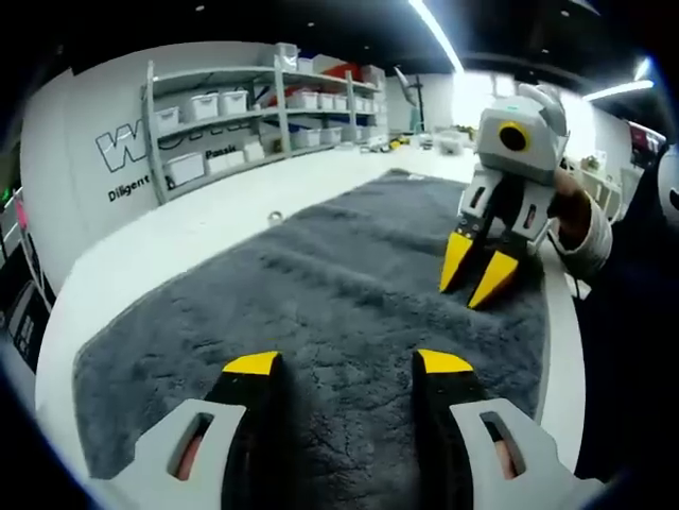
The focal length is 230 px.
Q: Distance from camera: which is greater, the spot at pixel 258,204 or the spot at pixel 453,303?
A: The spot at pixel 258,204.
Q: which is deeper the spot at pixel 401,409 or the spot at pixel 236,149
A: The spot at pixel 236,149.
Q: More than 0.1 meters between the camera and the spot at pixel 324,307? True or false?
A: True.
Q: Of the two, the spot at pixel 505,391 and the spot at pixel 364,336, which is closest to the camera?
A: The spot at pixel 505,391.
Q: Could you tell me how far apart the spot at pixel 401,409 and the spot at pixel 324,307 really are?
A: Roughly 0.093 meters.
